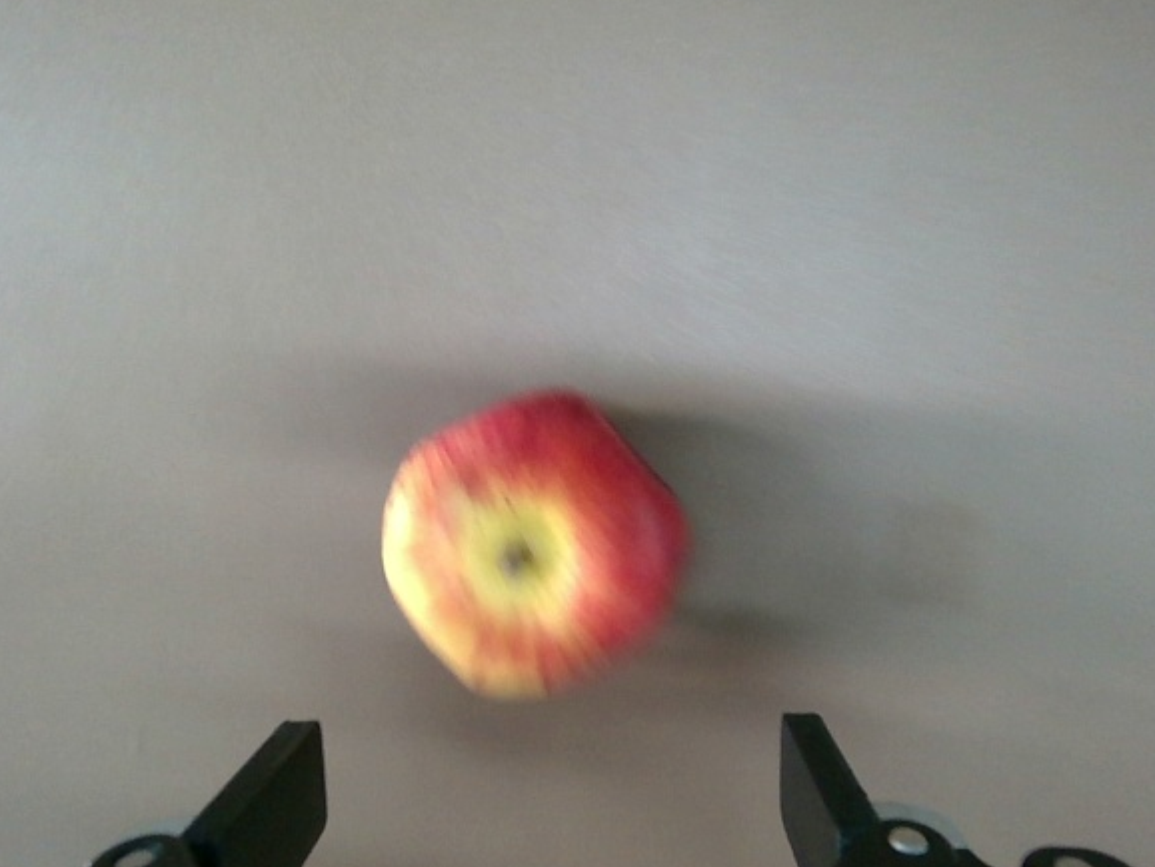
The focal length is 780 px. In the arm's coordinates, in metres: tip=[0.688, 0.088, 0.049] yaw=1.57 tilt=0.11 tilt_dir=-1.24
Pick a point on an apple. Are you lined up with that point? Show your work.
Apple: at (534, 548)
Spot straight below the gripper: (593, 627)
Error right in the picture ~ -0.004 m
Error up in the picture ~ 0.039 m
Picture right, in the arm's axes = (cos(yaw), sin(yaw)) = (cos(1.57), sin(1.57)) = (0.001, 1.000)
Picture up, in the arm's axes = (-sin(yaw), cos(yaw)) = (-1.000, 0.001)
Move = error right * picture right + error up * picture up = -0.004 * (0.001, 1.000) + 0.039 * (-1.000, 0.001) = (-0.039, -0.004) m
Target = tip + move = (0.688, 0.088) + (-0.039, -0.004) = (0.649, 0.084) m
Length of the move = sqrt((-0.039)**2 + (-0.004)**2) = 0.039 m
Lined up (within 0.02 m)? 0.039 >= 0.02, so no
